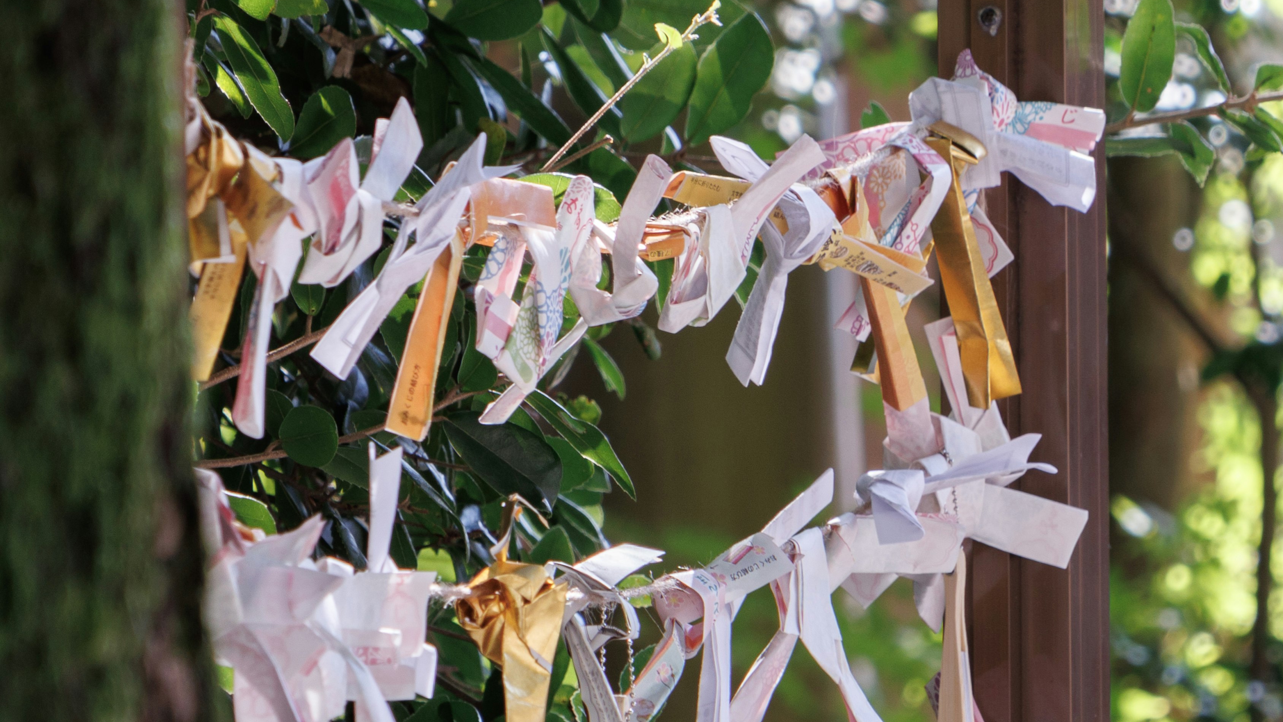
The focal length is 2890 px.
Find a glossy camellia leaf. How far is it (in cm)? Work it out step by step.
Location: (730, 78)
Edges: (696, 140), (760, 18)
Size in the image = √((760 - 696)² + (140 - 18)²) = 138 px
Real size ≈ 6.3 cm
Distance from the camera = focal length · real size / size in the image = 2890 · 6.3 / 138 = 131.9 cm
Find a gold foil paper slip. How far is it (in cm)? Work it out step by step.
Location: (971, 277)
Edges: (942, 124), (990, 401)
Size in the image = √((990 - 942)² + (401 - 124)²) = 281 px
Real size ≈ 11.4 cm
Distance from the camera = focal length · real size / size in the image = 2890 · 11.4 / 281 = 117.2 cm
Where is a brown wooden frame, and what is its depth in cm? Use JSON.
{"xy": [984, 1], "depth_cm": 120.7}
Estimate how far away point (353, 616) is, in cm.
98.6
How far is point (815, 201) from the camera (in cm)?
111.6
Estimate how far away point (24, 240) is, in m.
0.719
